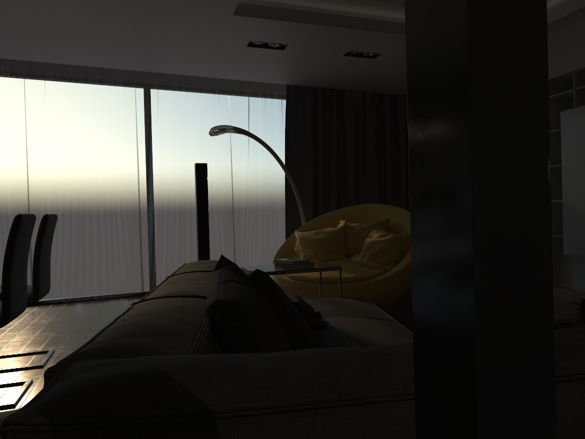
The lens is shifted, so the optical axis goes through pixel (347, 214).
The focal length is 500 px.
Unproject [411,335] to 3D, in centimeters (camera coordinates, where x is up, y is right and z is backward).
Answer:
(-52, 28, -217)

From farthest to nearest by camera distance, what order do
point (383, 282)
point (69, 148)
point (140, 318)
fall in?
point (69, 148) > point (383, 282) > point (140, 318)

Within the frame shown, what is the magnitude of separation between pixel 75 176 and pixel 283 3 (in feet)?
10.3

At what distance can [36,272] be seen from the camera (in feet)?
10.4

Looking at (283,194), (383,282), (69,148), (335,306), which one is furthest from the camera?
(283,194)

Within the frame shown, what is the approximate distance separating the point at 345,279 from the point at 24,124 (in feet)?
12.8

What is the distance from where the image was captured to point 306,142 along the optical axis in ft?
21.0

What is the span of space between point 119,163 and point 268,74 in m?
1.98

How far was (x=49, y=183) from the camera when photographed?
17.8 feet

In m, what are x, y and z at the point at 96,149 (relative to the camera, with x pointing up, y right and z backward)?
(0.73, -2.81, -5.62)

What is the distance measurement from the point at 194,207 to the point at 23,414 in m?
5.68

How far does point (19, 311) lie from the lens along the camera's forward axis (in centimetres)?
266

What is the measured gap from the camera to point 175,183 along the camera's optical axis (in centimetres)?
600

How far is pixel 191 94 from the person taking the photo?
611 cm

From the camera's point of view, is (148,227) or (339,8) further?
(148,227)

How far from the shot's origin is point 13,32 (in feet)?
13.8

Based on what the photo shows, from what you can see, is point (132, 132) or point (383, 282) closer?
point (383, 282)

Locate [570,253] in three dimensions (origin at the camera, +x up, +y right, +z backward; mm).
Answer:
(-345, 1968, -4442)

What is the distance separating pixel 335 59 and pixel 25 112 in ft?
11.0

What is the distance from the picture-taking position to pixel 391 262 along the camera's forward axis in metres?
4.50

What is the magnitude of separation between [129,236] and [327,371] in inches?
221

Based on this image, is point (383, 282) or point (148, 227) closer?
point (383, 282)

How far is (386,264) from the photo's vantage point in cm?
445
